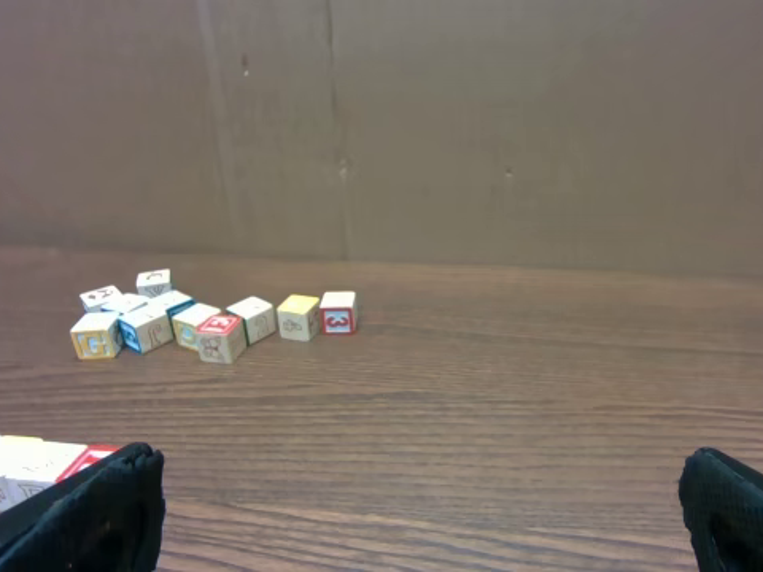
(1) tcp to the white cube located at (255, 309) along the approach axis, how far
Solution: 34.4 centimetres.
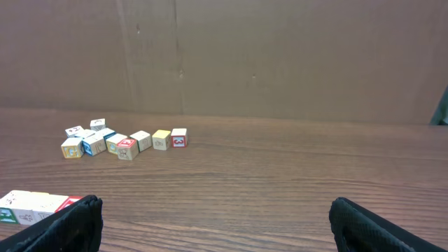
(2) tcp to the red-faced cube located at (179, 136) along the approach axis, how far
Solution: 34.8 centimetres.
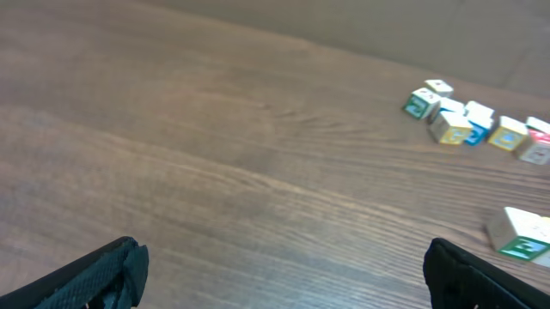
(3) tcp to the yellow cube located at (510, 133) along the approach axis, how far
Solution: 26.4 centimetres.
